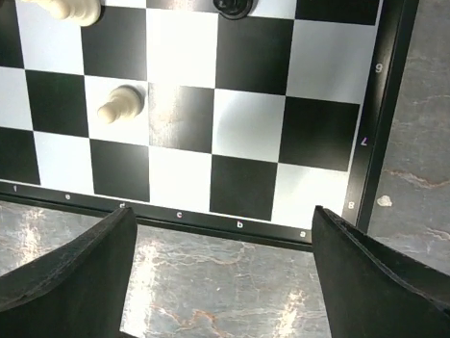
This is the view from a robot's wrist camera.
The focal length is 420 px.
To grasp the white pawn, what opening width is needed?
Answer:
~0.6 inches
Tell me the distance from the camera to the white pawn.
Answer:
~7.4 inches
